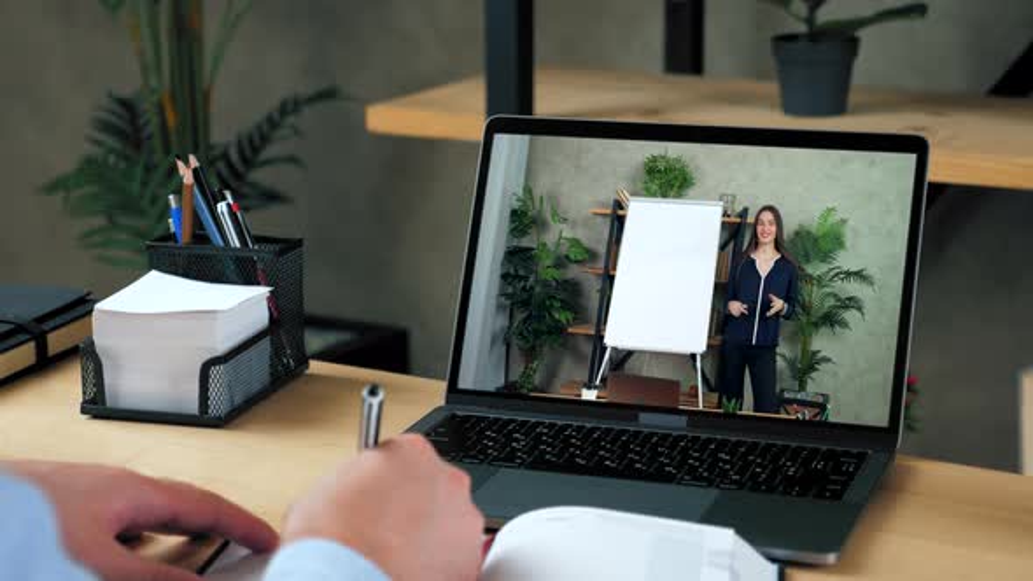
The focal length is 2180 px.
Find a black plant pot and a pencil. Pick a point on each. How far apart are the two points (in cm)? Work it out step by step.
Black plant pot: at (815, 72), depth ≈ 208.7 cm
Pencil: at (186, 202), depth ≈ 154.6 cm
Difference in the image plane ≈ 54.0 cm
Depth difference = 208.7 − 154.6 = 54.1 cm
Straight-line distance = √(difference in the image plane² + depth difference²) = √(54.0² + 54.1²) = 76.4 cm
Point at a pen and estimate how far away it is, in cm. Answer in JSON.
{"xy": [249, 244], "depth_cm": 155.6}
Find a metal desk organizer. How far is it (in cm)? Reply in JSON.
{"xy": [245, 357], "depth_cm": 149.9}
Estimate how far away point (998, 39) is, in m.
2.59
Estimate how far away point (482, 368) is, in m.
1.49
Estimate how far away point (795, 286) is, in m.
1.43
